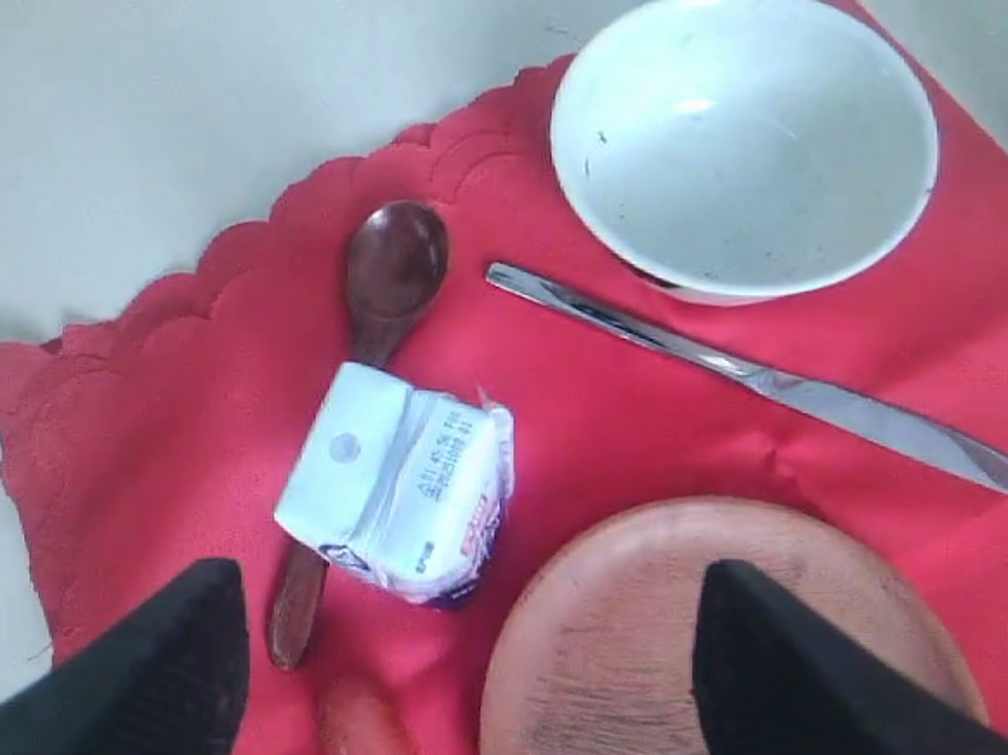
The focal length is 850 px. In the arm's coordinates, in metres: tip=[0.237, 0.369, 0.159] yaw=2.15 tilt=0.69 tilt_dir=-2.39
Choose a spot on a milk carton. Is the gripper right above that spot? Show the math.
Milk carton: at (403, 488)
Going straight down, the gripper lands at: (531, 649)
Offset right in the picture ≈ -0.027 m
Offset up in the picture ≈ 0.036 m
Picture right, in the arm's axes = (cos(yaw), sin(yaw)) = (cos(2.15), sin(2.15)) = (-0.547, 0.837)
Picture up, in the arm's axes = (-sin(yaw), cos(yaw)) = (-0.837, -0.547)
Move = offset right × picture right + offset up × picture up = -0.027 × (-0.547, 0.837) + 0.036 × (-0.837, -0.547) = (-0.015, -0.042) m
Goal = tip + move = (0.237, 0.369) + (-0.015, -0.042) = (0.222, 0.327) m
Length of the move = √((-0.015)² + (-0.042)²) = 0.045 m
Lined up (within 0.02 m)? 0.045 ≥ 0.02, so no
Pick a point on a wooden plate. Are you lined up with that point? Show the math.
Wooden plate: at (628, 669)
Going straight down, the gripper lands at: (531, 649)
Offset right in the picture ≈ 0.031 m
Offset up in the picture ≈ -0.004 m
Picture right, in the arm's axes = (cos(yaw), sin(yaw)) = (cos(2.15), sin(2.15)) = (-0.547, 0.837)
Picture up, in the arm's axes = (-sin(yaw), cos(yaw)) = (-0.837, -0.547)
Move = offset right × picture right + offset up × picture up = 0.031 × (-0.547, 0.837) + (-0.004) × (-0.837, -0.547) = (-0.014, 0.028) m
Goal = tip + move = (0.237, 0.369) + (-0.014, 0.028) = (0.223, 0.397) m
Length of the move = √((-0.014)² + 0.028²) = 0.031 m
Lined up (within 0.02 m)? 0.031 ≥ 0.02, so no
